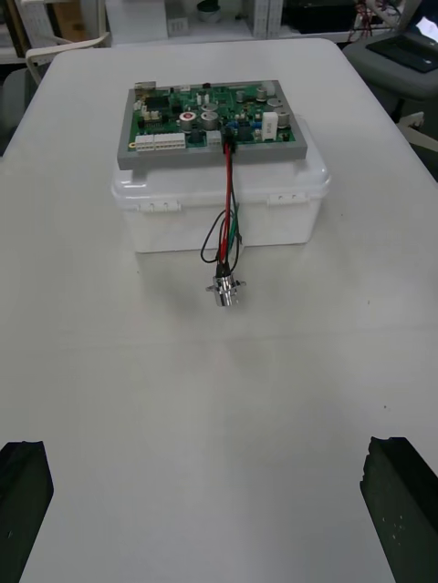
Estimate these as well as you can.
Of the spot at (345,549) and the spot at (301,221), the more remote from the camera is the spot at (301,221).
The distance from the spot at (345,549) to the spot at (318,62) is 99.3 cm.
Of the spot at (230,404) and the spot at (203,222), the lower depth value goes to the spot at (230,404).
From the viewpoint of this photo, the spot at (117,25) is 228.3 cm away.
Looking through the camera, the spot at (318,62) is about 88.1 cm away.
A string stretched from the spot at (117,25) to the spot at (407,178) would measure 248.0 cm.
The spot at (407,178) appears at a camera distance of 58.1 cm.
